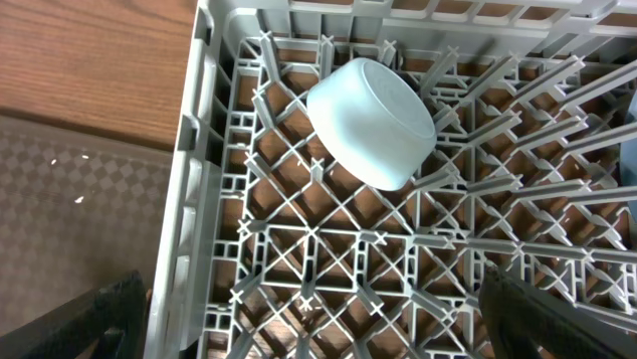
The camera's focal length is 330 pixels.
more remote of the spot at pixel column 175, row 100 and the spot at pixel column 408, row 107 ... The spot at pixel column 175, row 100
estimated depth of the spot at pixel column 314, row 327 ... 322mm
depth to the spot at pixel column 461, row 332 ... 319mm
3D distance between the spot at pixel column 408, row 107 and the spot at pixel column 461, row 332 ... 225mm
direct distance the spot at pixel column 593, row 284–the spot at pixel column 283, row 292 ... 306mm
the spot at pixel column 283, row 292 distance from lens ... 323mm
